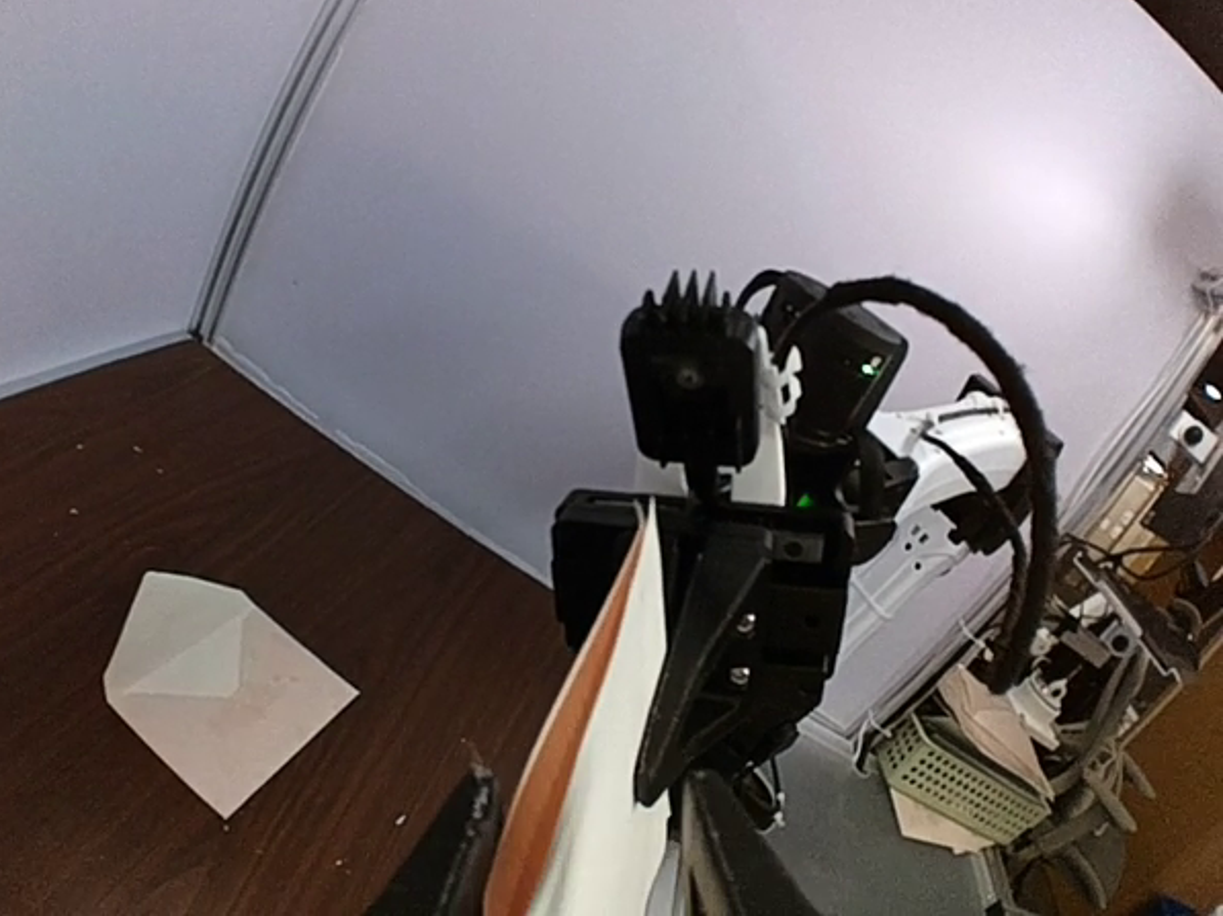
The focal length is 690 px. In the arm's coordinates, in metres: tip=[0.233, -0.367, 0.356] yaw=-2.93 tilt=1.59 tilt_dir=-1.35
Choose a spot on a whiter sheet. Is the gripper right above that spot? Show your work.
Whiter sheet: pixel (209, 681)
Where the gripper would land: (585, 809)
Offset right in the picture ≈ -0.121 m
Offset up in the picture ≈ 0.255 m
Picture right, in the arm's axes = (cos(yaw), sin(yaw)) = (cos(-2.93), sin(-2.93)) = (-0.978, -0.210)
Picture up, in the arm's axes = (-sin(yaw), cos(yaw)) = (0.210, -0.978)
Move = offset right * picture right + offset up * picture up = -0.121 * (-0.978, -0.210) + 0.255 * (0.210, -0.978) = (0.172, -0.224) m
New position = tip + move = (0.233, -0.367) + (0.172, -0.224) = (0.405, -0.591) m
Length of the move = sqrt(0.172^2 + (-0.224)^2) = 0.282 m
Lined up (within 0.02 m)? 0.282 >= 0.02, so no
